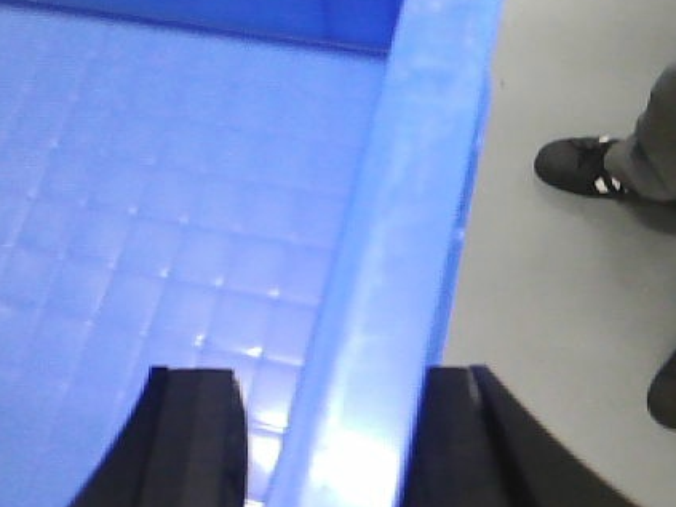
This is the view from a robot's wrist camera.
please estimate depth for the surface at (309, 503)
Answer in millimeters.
97 mm
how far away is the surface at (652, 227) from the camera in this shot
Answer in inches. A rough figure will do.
44 in
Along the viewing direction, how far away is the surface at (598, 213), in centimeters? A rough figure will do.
113 cm
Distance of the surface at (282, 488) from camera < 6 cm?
no
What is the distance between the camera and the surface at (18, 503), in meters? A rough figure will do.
0.25 m
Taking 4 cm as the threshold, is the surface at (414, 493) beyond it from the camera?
yes
